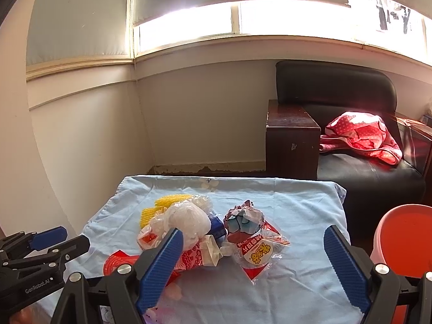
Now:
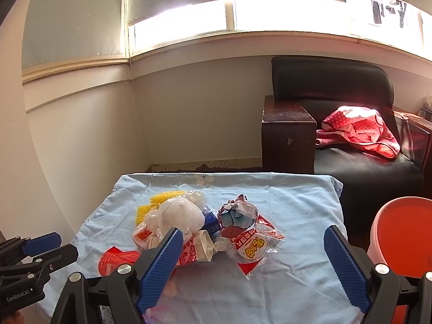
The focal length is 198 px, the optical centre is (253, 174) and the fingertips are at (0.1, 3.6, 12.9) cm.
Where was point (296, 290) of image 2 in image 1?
[301, 295]
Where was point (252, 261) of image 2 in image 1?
[257, 266]
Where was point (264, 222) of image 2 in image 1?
[270, 227]
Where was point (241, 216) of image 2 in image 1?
[248, 222]
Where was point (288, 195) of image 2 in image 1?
[293, 200]
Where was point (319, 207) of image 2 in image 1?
[323, 214]
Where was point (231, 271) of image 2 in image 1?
[237, 276]
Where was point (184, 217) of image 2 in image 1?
[191, 221]
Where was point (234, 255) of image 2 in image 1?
[239, 260]
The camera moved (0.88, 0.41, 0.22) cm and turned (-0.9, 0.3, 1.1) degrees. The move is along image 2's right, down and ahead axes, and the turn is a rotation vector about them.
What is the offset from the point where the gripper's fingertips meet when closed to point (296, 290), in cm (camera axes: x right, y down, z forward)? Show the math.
In image 1: (301, 295)
Lens distortion: too large to triangulate
Depth ≈ 20.7 cm
Right of the camera ≈ 5.3 cm
Down from the camera ≈ 14.2 cm
From the fingertips = (right, down, depth) - fingertips = (5.3, 14.2, 20.7) - (0.1, 3.6, 12.9) = (5.2, 10.6, 7.8) cm
Would closing now pinch that exact spot? no
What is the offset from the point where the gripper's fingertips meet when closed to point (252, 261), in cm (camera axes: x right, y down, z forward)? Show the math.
In image 1: (257, 266)
Lens distortion: small
With the camera's turn undone = (257, 266) rotated by (0.9, -0.3, -1.1) degrees = (258, 262)
Disparity in x = 258 - 252 = 6 px, too small to triangulate
Depth ≈ 23.0 cm
Right of the camera ≈ -0.2 cm
Down from the camera ≈ 10.8 cm
From the fingertips = (right, down, depth) - fingertips = (-0.2, 10.8, 23.0) - (0.1, 3.6, 12.9) = (-0.3, 7.2, 10.1) cm
Would closing now pinch that exact spot? no
